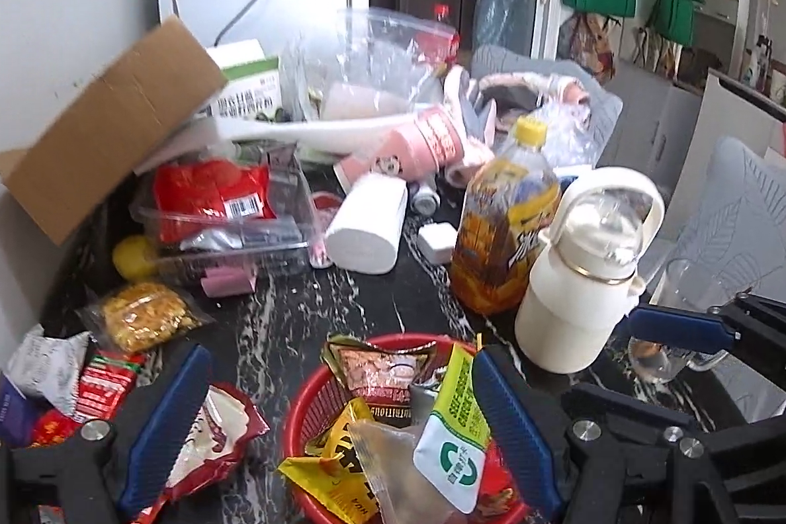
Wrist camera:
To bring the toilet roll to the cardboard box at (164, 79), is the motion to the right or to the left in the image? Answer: left
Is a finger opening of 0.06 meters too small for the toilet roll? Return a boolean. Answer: true
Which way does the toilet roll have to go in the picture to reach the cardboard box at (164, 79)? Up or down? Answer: up
